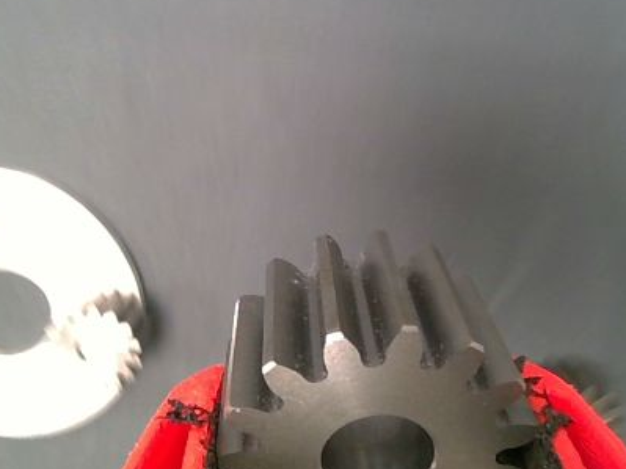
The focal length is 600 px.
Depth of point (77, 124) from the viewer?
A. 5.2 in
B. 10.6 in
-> B.
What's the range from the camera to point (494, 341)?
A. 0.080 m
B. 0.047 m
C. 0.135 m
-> A.
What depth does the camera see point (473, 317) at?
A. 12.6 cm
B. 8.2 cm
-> B.
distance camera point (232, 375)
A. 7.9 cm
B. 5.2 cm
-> A.
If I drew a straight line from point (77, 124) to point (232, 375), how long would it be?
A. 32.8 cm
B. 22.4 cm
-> B.
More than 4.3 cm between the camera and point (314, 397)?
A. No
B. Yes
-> B.
